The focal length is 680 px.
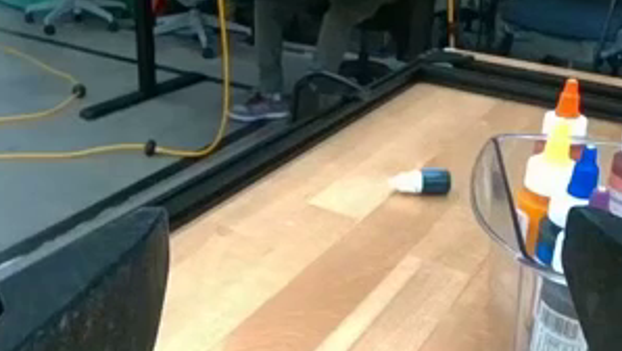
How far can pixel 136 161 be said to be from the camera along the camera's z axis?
2607 millimetres

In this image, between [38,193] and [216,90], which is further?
[216,90]

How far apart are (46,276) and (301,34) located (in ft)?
10.654

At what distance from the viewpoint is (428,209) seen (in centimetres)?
52.9

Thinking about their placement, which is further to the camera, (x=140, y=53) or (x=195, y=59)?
(x=195, y=59)

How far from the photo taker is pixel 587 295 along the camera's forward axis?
0.330ft

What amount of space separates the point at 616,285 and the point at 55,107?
3215 mm

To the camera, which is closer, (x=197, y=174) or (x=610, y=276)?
(x=610, y=276)

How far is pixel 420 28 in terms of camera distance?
93.67 inches

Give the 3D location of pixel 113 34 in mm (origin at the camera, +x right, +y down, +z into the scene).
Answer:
(-1238, -888, 4185)

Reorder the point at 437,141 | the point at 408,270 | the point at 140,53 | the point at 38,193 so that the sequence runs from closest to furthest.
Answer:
the point at 408,270, the point at 437,141, the point at 38,193, the point at 140,53

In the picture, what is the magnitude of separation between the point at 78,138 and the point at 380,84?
2251mm

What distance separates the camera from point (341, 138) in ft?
2.135

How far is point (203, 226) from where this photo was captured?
491 millimetres

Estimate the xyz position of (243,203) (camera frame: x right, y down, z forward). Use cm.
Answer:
(-5.2, 2.1, 52.7)

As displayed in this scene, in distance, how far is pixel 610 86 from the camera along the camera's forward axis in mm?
799

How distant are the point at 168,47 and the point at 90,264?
388.8 cm

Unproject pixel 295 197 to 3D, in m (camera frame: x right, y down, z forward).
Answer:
(-0.012, 0.016, 0.538)

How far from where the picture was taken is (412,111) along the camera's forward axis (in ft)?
2.409

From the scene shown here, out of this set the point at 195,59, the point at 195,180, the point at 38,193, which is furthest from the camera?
the point at 195,59

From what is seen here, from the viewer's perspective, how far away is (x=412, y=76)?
32.19 inches

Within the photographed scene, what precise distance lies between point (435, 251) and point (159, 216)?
1.291 ft

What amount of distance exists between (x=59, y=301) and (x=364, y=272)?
38.3 cm
